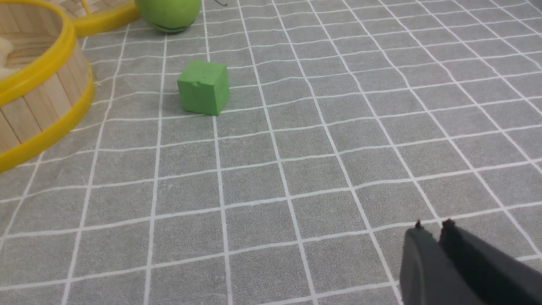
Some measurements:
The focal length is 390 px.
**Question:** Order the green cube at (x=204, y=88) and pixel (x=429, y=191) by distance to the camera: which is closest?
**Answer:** pixel (x=429, y=191)

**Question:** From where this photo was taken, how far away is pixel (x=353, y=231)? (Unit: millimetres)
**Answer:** 264 mm

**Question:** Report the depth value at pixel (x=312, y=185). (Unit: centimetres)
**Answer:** 29.7 cm

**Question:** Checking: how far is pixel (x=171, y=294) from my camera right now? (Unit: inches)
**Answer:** 9.3 in

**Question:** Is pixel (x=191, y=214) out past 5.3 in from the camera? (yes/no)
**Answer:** yes

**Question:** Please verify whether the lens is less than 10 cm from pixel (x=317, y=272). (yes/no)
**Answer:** no

